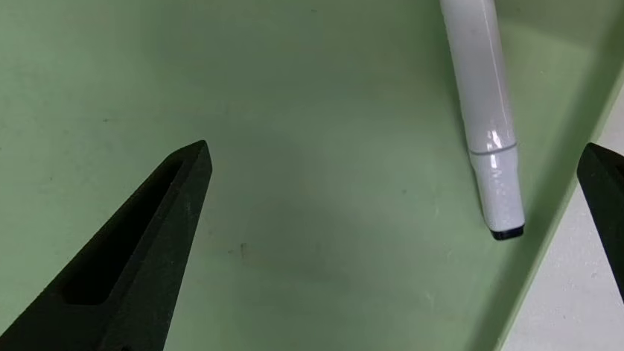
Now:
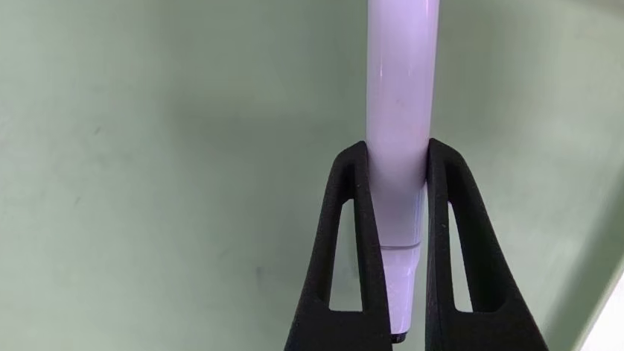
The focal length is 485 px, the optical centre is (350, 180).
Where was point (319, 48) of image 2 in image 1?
[300, 53]
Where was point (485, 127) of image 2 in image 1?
[436, 120]
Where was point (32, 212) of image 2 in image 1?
[44, 191]
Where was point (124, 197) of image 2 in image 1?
[129, 178]
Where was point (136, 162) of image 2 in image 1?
[141, 147]
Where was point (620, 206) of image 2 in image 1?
[547, 187]
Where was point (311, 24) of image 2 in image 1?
[295, 33]
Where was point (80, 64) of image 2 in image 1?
[98, 62]
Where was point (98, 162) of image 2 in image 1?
[108, 147]
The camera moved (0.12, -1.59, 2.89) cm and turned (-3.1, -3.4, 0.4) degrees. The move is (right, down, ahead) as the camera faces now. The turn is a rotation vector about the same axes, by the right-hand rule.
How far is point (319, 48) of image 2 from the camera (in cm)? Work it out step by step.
In image 1: (300, 53)
Lens distortion: small
With the camera's turn undone = (300, 53) rotated by (3.1, 3.4, -0.4) degrees = (327, 25)
Parallax in y = 25 - 48 = -23 px
Pixels from centre = 25 - 180 = -155 px
Depth = (focal length · move down - pixels from centre · move ahead) / parallax = (485 · (-1.59) - (-155) · 2.89) / (-23) = (-771.15 - (-447.95)) / (-23) = -323.2 / (-23) = 14.1 cm
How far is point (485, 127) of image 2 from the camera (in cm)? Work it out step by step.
In image 1: (436, 120)
Lens distortion: small
With the camera's turn undone = (436, 120) rotated by (3.1, 3.4, -0.4) degrees = (466, 92)
Parallax in y = 92 - 127 = -35 px
Pixels from centre = 92 - 180 = -88 px
Depth = (focal length · move down - pixels from centre · move ahead) / parallax = (485 · (-1.59) - (-88) · 2.89) / (-35) = (-771.15 - (-254.32)) / (-35) = -516.83 / (-35) = 14.8 cm
